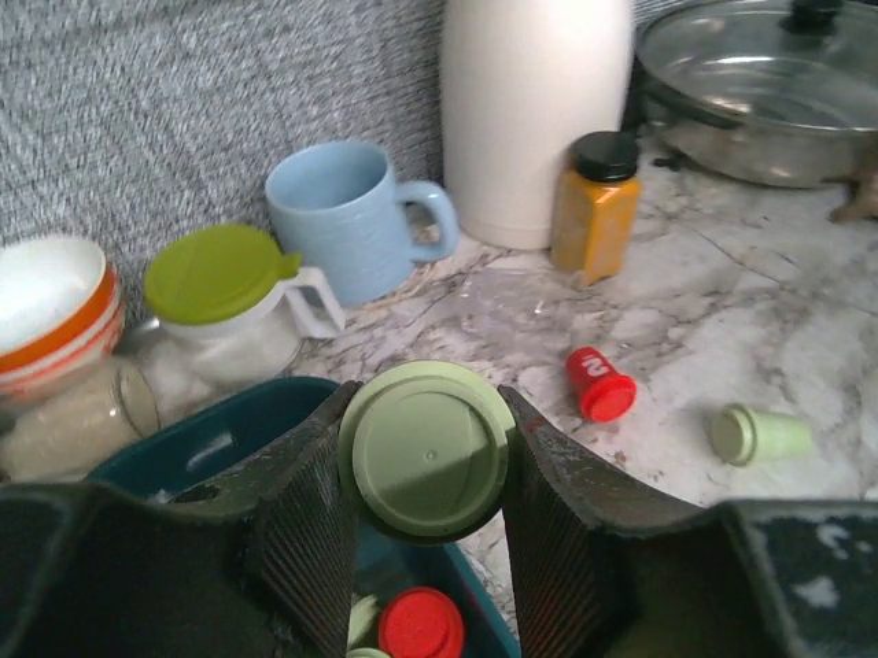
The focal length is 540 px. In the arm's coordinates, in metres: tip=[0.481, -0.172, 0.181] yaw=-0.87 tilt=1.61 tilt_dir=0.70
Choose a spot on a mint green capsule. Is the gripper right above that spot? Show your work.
Mint green capsule: pixel (425, 459)
Going straight down, the gripper lands at: (442, 551)
Gap right in the picture ≈ 0.005 m, after correcting for the viewing angle (in raw pixels, the point is left of the landing spot)
Gap up in the picture ≈ -0.033 m, after correcting for the viewing angle (in raw pixels, the point is above the landing spot)
Picture right, in the arm's axes = (cos(yaw), sin(yaw)) = (cos(-0.87), sin(-0.87)) = (0.645, -0.764)
Picture up, in the arm's axes = (-sin(yaw), cos(yaw)) = (0.764, 0.645)
Move = gap right × picture right + gap up × picture up = 0.005 × (0.645, -0.764) + (-0.033) × (0.764, 0.645) = (-0.022, -0.025) m
New position = tip + move = (0.481, -0.172) + (-0.022, -0.025) = (0.459, -0.197) m
Distance to move = √((-0.022)² + (-0.025)²) = 0.033 m
Lined up (within 0.02 m)? 0.033 ≥ 0.02, so no
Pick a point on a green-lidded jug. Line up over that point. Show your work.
Green-lidded jug: pixel (220, 274)
Going straight down, the gripper lands at: (442, 551)
Gap right in the picture ≈ -0.134 m
Gap up in the picture ≈ 0.155 m
Picture right, in the arm's axes = (cos(yaw), sin(yaw)) = (cos(-0.87), sin(-0.87)) = (0.645, -0.764)
Picture up, in the arm's axes = (-sin(yaw), cos(yaw)) = (0.764, 0.645)
Move = gap right × picture right + gap up × picture up = -0.134 × (0.645, -0.764) + 0.155 × (0.764, 0.645) = (0.032, 0.202) m
New position = tip + move = (0.481, -0.172) + (0.032, 0.202) = (0.513, 0.030) m
Distance to move = √(0.032² + 0.202²) = 0.205 m
Lined up before the move (within 0.02 m)? 0.205 ≥ 0.02, so no
